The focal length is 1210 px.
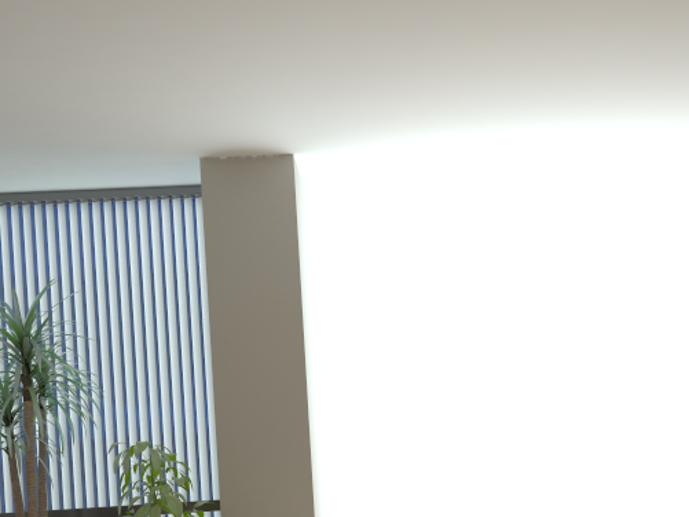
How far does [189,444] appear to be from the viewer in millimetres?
8882

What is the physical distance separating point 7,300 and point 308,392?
2434mm

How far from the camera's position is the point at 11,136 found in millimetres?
7500

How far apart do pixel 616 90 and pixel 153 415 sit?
13.5 feet

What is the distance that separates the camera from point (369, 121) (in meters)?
7.40

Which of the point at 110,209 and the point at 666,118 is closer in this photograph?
the point at 666,118

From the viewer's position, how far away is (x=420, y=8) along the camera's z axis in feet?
18.1

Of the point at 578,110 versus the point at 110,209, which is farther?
the point at 110,209

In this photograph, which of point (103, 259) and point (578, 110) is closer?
point (578, 110)

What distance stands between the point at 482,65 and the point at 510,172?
2691 millimetres

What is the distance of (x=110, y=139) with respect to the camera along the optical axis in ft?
25.0

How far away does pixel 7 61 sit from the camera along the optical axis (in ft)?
20.0

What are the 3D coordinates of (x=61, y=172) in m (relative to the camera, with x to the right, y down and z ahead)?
(-1.86, -0.54, 8.47)

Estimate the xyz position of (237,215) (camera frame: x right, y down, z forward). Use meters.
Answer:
(-0.68, -0.27, 8.12)

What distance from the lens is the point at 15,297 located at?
26.2 feet

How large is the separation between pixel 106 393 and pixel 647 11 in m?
5.01

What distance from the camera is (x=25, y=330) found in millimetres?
8033

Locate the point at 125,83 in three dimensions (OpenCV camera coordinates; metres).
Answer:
(-1.09, -0.87, 6.50)

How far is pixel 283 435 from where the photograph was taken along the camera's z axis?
791cm

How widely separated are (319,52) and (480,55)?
798 mm

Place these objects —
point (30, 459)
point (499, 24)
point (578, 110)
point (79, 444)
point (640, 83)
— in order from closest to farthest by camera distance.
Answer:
point (499, 24) < point (640, 83) < point (578, 110) < point (30, 459) < point (79, 444)

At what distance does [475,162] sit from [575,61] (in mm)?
2332

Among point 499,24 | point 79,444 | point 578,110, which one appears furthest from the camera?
point 79,444
